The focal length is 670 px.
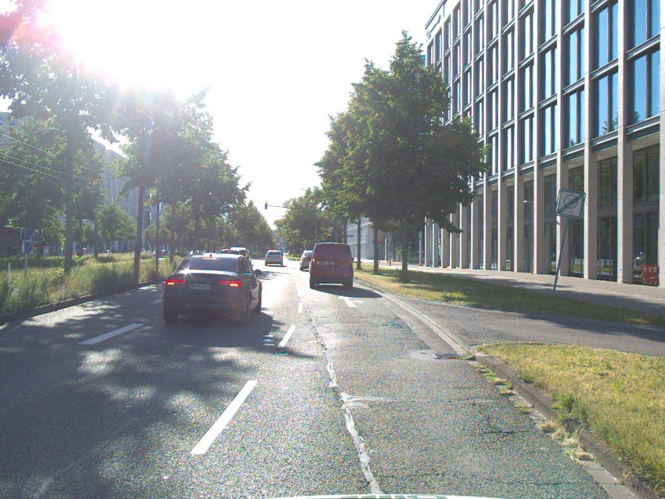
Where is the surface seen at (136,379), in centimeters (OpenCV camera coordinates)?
(-230, 145, 801)

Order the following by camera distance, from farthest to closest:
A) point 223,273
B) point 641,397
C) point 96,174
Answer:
point 96,174
point 223,273
point 641,397

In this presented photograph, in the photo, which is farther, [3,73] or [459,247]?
[459,247]

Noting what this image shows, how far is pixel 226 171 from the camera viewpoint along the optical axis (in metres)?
53.1

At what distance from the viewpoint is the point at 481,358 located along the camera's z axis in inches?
393

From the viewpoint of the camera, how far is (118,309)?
55.6ft

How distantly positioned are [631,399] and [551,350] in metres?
3.87

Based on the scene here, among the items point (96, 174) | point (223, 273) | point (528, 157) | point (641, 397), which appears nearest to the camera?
point (641, 397)

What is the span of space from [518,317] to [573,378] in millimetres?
9227

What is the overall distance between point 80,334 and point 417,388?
683 centimetres

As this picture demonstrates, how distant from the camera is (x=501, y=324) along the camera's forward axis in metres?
14.6

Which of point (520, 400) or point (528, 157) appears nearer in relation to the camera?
point (520, 400)

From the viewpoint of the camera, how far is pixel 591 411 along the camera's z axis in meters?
5.81

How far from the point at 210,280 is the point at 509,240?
45645 mm

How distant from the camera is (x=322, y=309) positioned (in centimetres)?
1776

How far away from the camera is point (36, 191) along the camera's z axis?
5086 centimetres

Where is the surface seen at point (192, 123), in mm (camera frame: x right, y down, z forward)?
(-6283, -5387, 30408)

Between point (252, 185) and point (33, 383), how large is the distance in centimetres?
5432

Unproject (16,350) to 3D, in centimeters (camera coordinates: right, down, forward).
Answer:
(-466, 142, 1011)

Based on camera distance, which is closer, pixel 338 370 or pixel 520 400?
pixel 520 400

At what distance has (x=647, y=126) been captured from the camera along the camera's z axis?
30.3 metres

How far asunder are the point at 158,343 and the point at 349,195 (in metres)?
31.5

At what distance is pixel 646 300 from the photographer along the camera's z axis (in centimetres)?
2254
